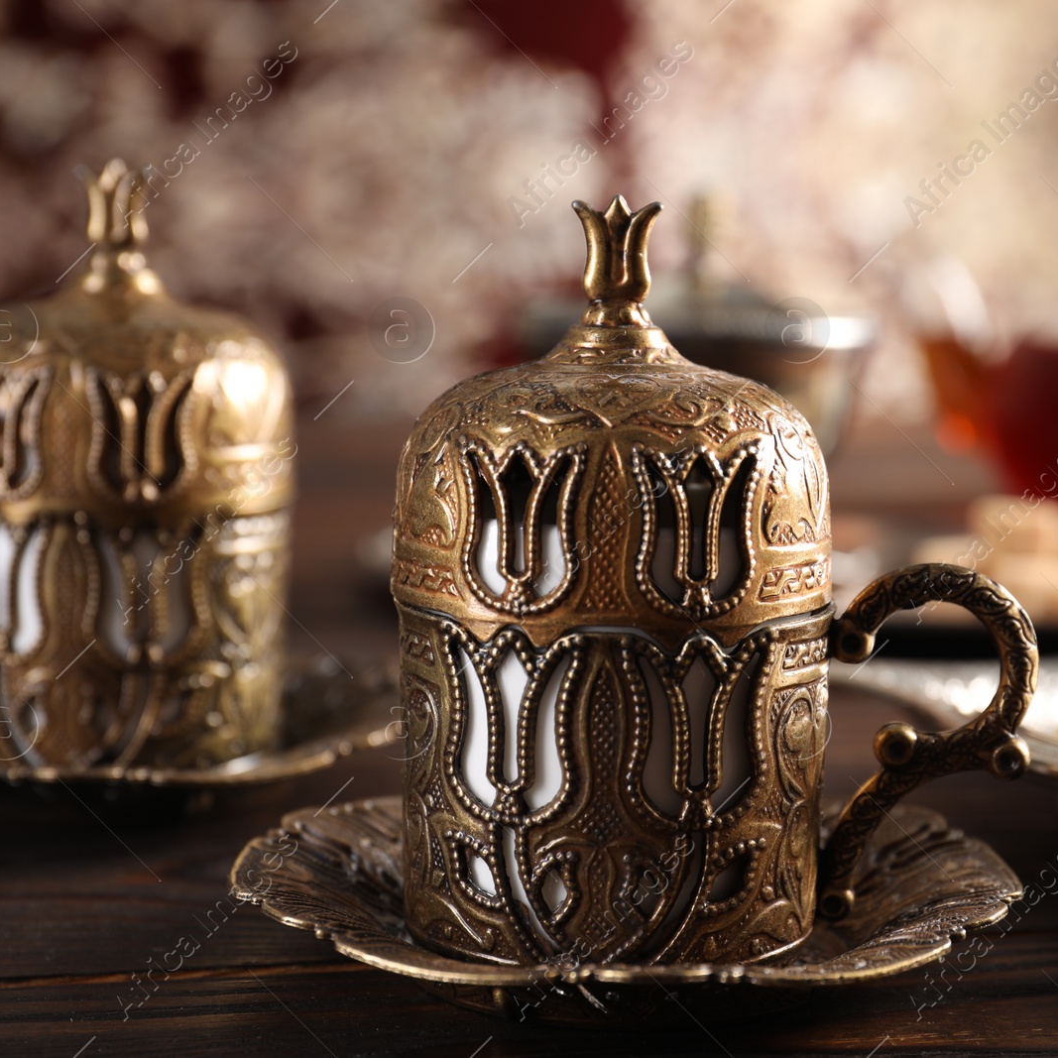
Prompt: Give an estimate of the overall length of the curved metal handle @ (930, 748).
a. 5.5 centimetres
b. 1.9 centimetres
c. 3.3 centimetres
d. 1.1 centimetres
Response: a

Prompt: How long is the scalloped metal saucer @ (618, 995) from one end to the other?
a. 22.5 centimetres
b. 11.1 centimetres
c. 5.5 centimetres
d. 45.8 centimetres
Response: b

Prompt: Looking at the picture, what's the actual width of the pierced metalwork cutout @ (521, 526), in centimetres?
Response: 1.5 centimetres

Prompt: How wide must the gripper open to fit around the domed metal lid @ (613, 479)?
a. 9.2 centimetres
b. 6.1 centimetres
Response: b

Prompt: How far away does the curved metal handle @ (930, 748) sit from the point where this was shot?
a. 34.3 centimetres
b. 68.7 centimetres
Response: a

